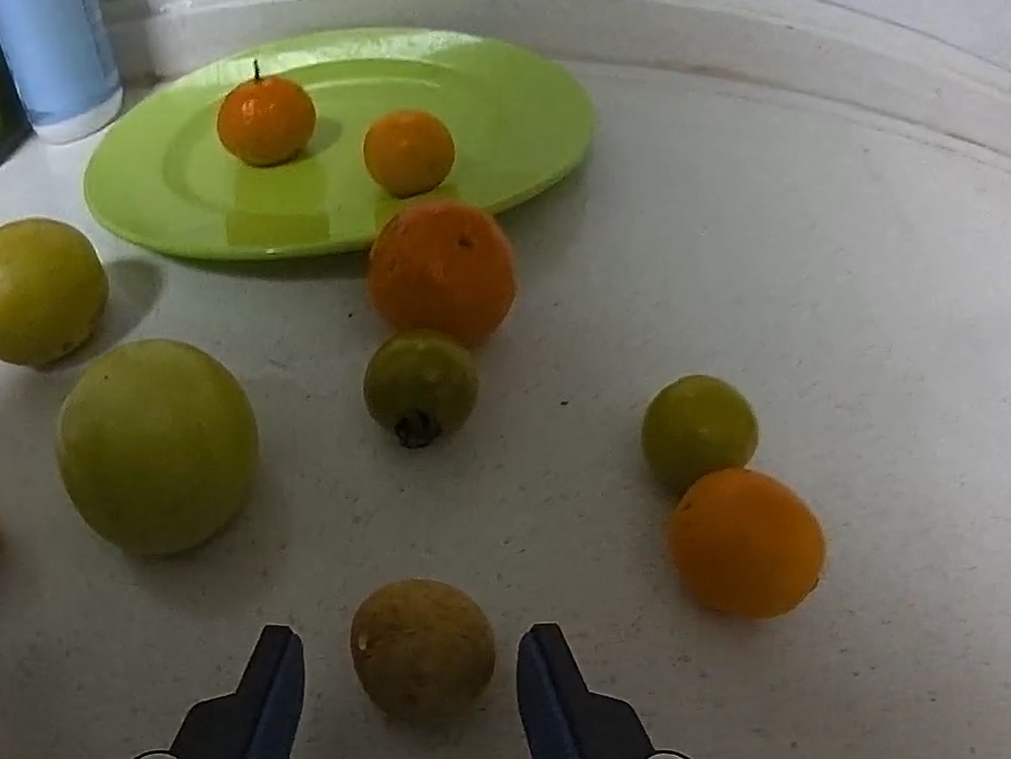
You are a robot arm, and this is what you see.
How far is the small green fruit seen at (421,378) from me, looking through this camera? Roughly is fine. Spell it out.
sixteen centimetres
I'm wondering whether the small green fruit seen at (421,378) is less wide than 6 centimetres. (yes/no)
yes
How far is the green plate seen at (161,183) away from the small green fruit seen at (421,378)? Roughly is fine. Spell it out.
seventeen centimetres
Could you estimate how far the green plate seen at (161,183) is from the camera? Roughly is fine. Spell it out.
twenty-five centimetres
